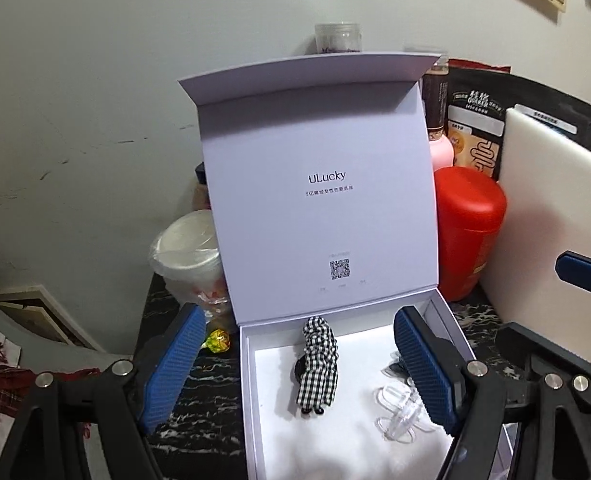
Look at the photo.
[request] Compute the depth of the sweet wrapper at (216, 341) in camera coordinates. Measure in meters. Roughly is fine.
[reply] 0.32 meters
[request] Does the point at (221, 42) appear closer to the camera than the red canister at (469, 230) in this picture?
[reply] no
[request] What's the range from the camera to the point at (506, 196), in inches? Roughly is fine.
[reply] 11 inches
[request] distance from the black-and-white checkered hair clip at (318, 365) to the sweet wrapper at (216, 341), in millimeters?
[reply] 130 millimeters
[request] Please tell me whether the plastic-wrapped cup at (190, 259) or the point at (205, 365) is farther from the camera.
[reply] the point at (205, 365)
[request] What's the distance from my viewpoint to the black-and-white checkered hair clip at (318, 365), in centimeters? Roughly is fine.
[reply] 26 centimeters
